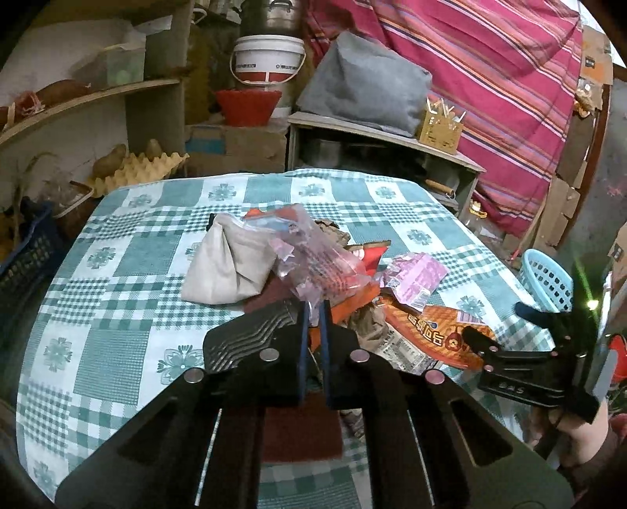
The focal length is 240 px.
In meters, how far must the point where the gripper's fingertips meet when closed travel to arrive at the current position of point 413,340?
0.13

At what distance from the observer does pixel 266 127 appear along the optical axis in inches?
28.05

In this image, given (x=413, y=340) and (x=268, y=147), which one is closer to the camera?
(x=413, y=340)

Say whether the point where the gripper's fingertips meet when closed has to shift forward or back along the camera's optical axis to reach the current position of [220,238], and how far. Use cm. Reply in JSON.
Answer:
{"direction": "forward", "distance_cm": 8.4}

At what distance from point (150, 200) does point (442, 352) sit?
473 millimetres

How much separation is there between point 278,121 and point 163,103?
426 millimetres

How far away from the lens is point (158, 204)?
1.106 ft

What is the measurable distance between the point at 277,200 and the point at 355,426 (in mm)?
344

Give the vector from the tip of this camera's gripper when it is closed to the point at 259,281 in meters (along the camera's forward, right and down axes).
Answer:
(0.079, -0.047, -0.007)

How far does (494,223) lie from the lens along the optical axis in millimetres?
1340

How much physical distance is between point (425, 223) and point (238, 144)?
590mm

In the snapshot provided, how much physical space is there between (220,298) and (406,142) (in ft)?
2.54

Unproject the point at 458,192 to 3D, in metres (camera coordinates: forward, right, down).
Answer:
(0.867, 0.609, -0.240)

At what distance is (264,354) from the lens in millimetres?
77

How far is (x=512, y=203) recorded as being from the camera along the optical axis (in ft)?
3.87

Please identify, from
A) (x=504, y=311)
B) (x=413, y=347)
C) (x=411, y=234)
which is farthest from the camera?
(x=411, y=234)

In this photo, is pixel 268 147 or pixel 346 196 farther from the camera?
pixel 268 147

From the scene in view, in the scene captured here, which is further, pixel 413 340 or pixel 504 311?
pixel 504 311

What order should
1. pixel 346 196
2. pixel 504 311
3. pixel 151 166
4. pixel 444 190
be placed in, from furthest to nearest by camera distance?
1. pixel 444 190
2. pixel 151 166
3. pixel 346 196
4. pixel 504 311

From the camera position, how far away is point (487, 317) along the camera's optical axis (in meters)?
0.24

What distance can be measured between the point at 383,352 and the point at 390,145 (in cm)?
100.4

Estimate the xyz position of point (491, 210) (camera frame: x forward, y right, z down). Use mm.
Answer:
(1248, 1156, -254)

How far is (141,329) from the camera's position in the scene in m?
0.18

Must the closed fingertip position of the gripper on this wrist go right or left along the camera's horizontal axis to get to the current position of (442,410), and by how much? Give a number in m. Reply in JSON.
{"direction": "right", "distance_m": 0.035}

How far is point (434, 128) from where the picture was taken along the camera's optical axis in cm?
72.9

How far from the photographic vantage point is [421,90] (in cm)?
68.8

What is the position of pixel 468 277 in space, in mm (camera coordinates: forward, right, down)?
(304, 229, 41)
